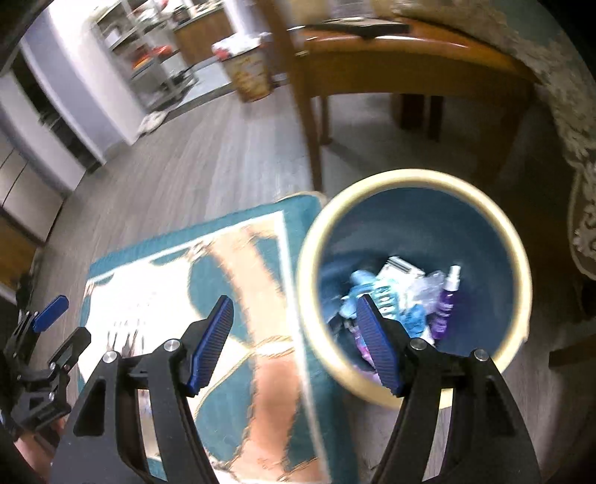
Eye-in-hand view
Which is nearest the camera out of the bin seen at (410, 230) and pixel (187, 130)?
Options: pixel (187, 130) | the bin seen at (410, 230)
the bin seen at (410, 230)

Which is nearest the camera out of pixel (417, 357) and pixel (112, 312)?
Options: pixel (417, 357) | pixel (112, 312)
pixel (417, 357)

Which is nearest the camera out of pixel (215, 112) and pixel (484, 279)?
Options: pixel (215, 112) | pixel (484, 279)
pixel (484, 279)

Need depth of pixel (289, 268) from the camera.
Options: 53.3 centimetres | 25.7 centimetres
25.7 centimetres

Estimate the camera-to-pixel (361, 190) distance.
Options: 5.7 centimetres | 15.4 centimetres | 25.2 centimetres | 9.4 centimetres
25.2 centimetres

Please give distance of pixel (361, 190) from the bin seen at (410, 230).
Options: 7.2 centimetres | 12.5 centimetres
12.5 centimetres

